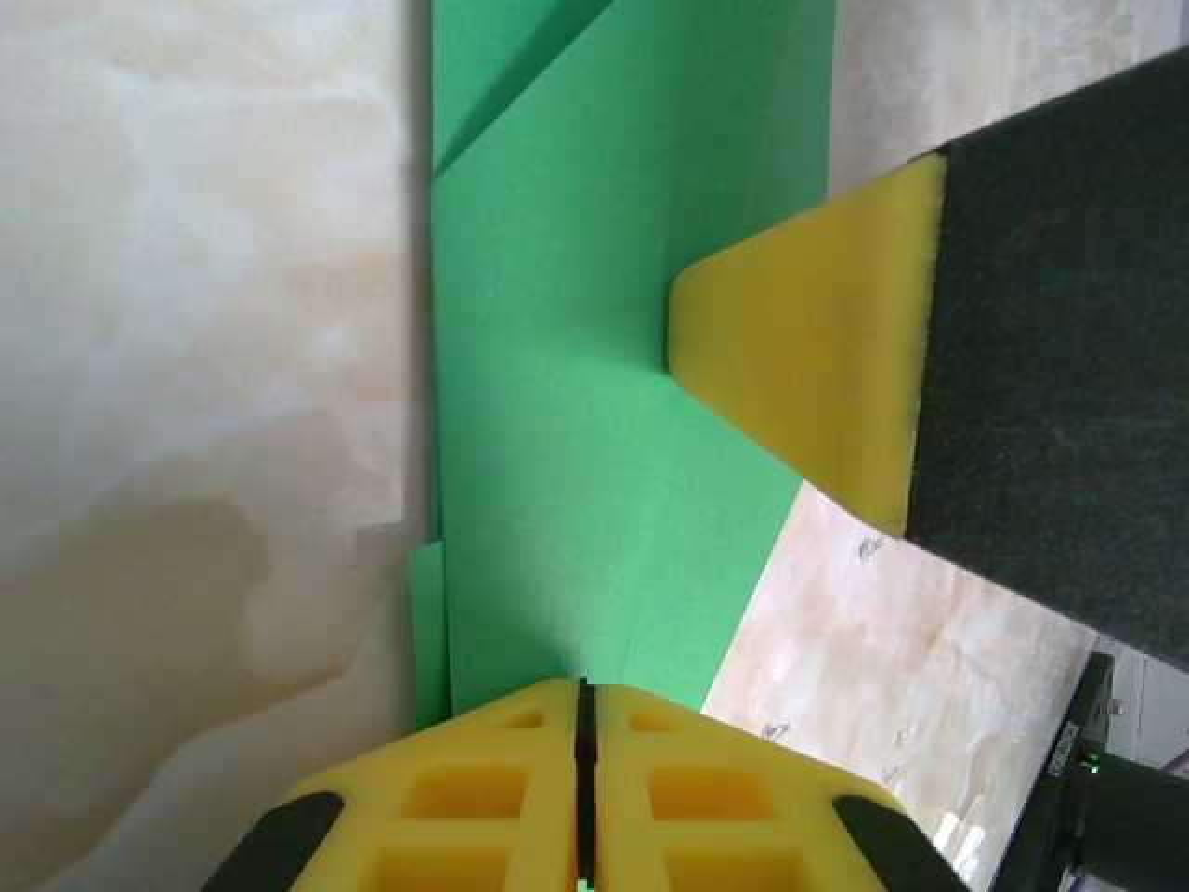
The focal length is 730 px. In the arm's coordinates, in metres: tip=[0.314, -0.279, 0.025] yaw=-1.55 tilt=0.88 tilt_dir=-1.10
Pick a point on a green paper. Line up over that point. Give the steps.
Green paper: pixel (614, 519)
Spot straight below the gripper: (531, 693)
Offset right in the picture ~ 0.011 m
Offset up in the picture ~ 0.025 m
Picture right, in the arm's axes = (cos(yaw), sin(yaw)) = (cos(-1.55), sin(-1.55)) = (0.021, -1.000)
Picture up, in the arm's axes = (-sin(yaw), cos(yaw)) = (1.000, 0.021)
Move = offset right * picture right + offset up * picture up = 0.011 * (0.021, -1.000) + 0.025 * (1.000, 0.021) = (0.025, -0.010) m
Target = tip + move = (0.314, -0.279) + (0.025, -0.010) = (0.339, -0.289) m
Length of the move = sqrt(0.025**2 + (-0.010)**2) = 0.027 m
Lined up already (within 0.02 m)? 0.027 >= 0.02, so no
